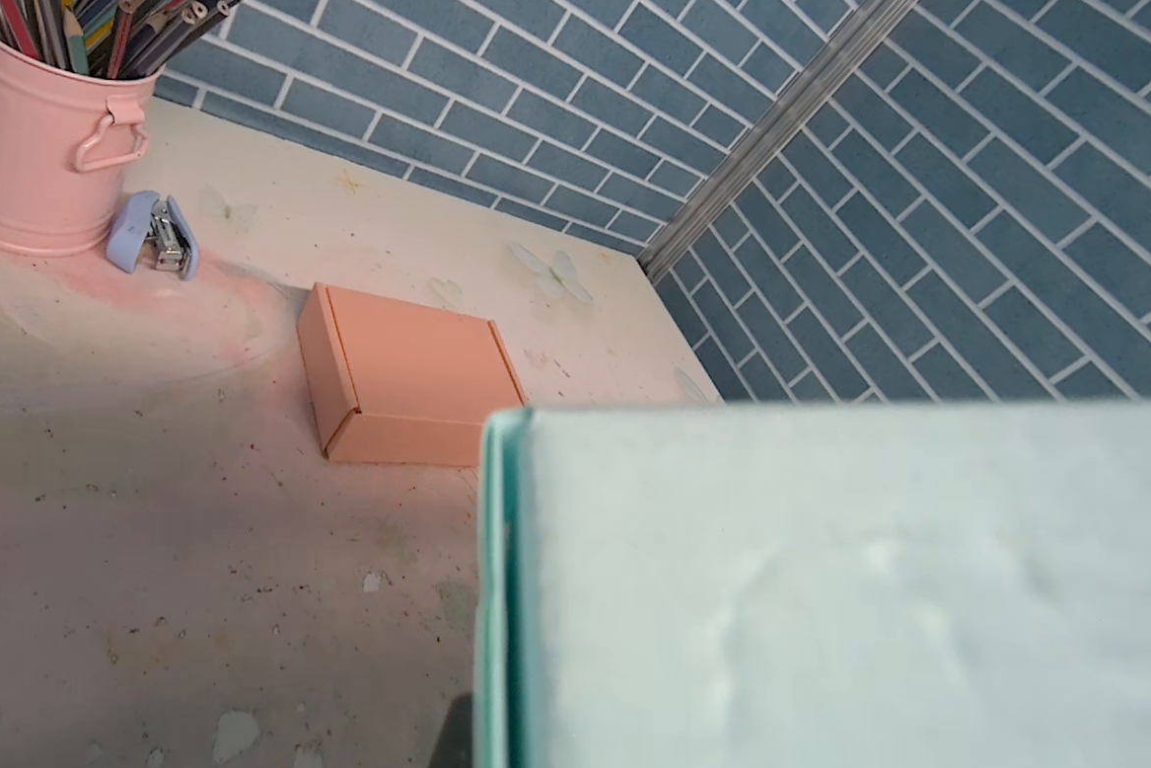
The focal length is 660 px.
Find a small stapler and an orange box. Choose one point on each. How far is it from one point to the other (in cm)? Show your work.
Small stapler: at (149, 219), depth ~ 41.9 cm
Orange box: at (405, 367), depth ~ 44.3 cm
Offset across the image ~ 18.1 cm
Depth offset = 44.3 - 41.9 = 2.4 cm
Total distance = sqrt(offset across the image**2 + depth offset**2) = sqrt(18.1**2 + 2.4**2) = 18.3 cm
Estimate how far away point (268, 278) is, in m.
0.486
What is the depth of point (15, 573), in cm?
28.4
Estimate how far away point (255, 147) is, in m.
0.577
